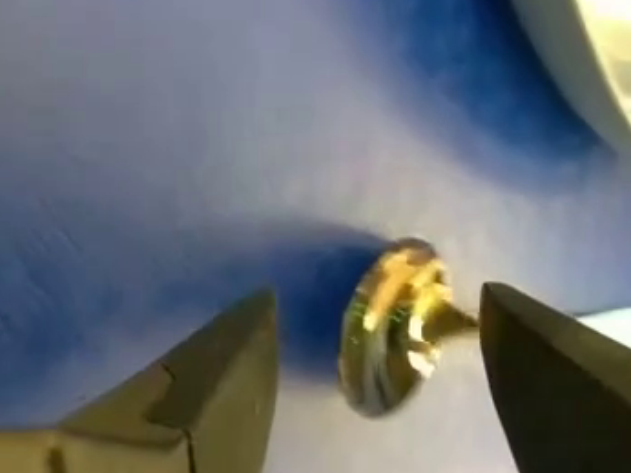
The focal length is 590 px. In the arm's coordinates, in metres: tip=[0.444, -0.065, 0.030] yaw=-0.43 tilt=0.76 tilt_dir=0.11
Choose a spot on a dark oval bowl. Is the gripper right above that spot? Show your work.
Dark oval bowl: pixel (391, 333)
Spot straight below the gripper: (284, 295)
Offset right in the image ≈ 0.017 m
Offset up in the image ≈ -0.008 m
Image right, in the arm's axes = (cos(yaw), sin(yaw)) = (cos(-0.43), sin(-0.43)) = (0.909, -0.417)
Image up, in the arm's axes = (-sin(yaw), cos(yaw)) = (0.417, 0.909)
Move = offset right × image right + offset up × image up = 0.017 × (0.909, -0.417) + (-0.008) × (0.417, 0.909) = (0.012, -0.014) m
Goal = tip + move = (0.444, -0.065) + (0.012, -0.014) = (0.456, -0.079) m
Length of the move = √(0.012² + (-0.014)²) = 0.018 m
Lined up (within 0.02 m)? 0.018 < 0.02, so yes
